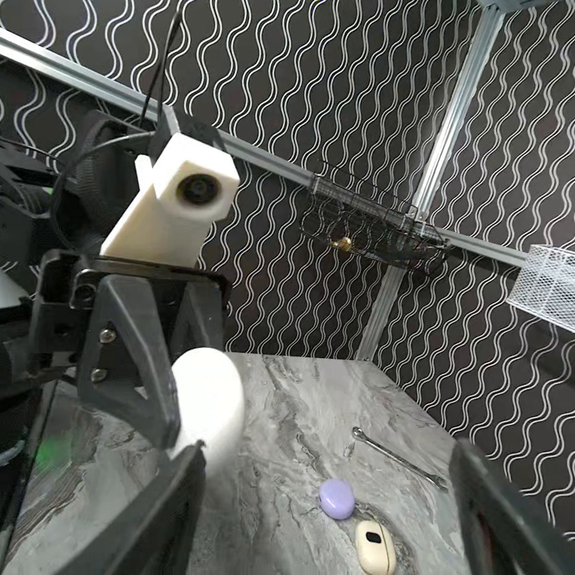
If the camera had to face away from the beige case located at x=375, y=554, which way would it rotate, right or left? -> left
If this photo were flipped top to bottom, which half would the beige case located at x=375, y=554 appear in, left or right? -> right
